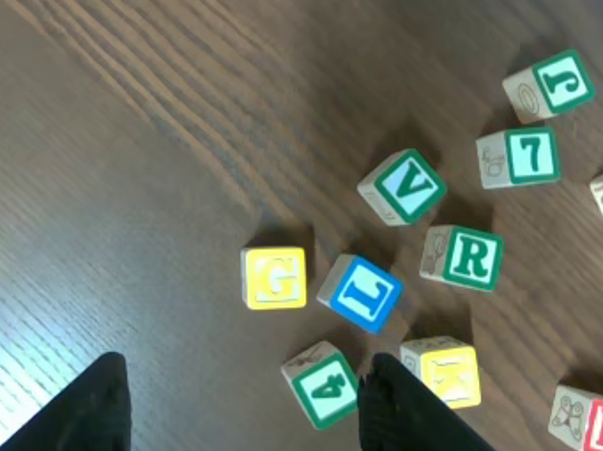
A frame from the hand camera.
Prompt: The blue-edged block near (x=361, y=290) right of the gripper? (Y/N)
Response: Y

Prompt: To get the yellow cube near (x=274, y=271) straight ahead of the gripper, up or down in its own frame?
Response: down

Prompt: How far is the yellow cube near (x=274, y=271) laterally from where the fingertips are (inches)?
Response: 0.7 inches right

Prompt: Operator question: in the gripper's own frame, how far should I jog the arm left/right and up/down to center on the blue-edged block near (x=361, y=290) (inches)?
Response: 2.4 inches right / 4.2 inches down

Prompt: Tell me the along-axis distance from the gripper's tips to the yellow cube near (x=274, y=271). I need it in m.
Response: roughly 0.172 metres

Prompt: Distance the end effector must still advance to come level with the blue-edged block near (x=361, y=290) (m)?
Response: roughly 0.170 metres

